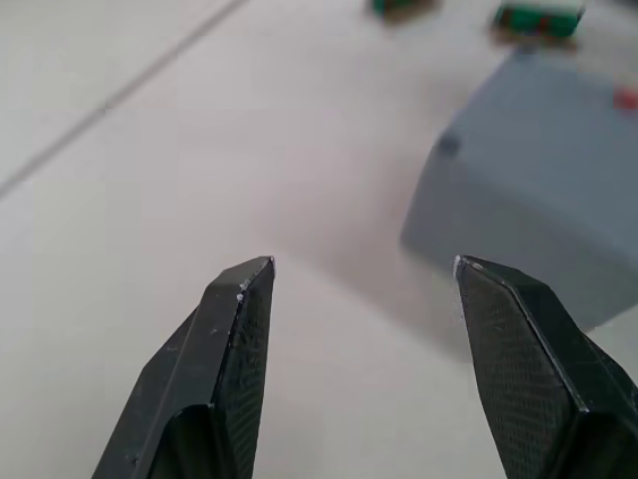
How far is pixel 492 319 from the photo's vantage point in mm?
79

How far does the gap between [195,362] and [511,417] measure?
0.165 ft

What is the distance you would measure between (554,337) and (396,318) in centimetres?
11.0

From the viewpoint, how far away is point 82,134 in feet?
0.752

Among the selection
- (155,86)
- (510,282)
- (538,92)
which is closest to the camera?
(510,282)

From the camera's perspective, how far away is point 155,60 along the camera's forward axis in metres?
0.256

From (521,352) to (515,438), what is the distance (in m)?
0.014

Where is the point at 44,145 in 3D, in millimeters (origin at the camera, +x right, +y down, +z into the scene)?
(-140, -48, 226)

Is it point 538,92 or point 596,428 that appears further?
point 538,92

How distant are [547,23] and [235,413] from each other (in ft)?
0.920

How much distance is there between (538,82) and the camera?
160 mm

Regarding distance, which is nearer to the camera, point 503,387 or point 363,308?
point 503,387

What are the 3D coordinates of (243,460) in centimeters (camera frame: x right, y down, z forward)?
(-1.2, 3.4, 6.8)

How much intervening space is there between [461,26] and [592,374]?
0.266 meters

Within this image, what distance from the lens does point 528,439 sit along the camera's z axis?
0.215 feet

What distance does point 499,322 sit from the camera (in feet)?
0.250

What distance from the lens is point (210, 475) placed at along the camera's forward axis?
0.203 feet

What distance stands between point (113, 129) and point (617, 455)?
241 millimetres

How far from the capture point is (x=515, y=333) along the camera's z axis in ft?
0.230

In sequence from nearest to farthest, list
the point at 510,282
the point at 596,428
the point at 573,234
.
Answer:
1. the point at 596,428
2. the point at 510,282
3. the point at 573,234

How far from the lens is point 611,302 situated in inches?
5.35

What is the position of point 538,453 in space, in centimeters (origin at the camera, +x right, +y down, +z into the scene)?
(3.1, 3.1, 6.3)

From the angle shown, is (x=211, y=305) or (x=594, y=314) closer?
(x=211, y=305)
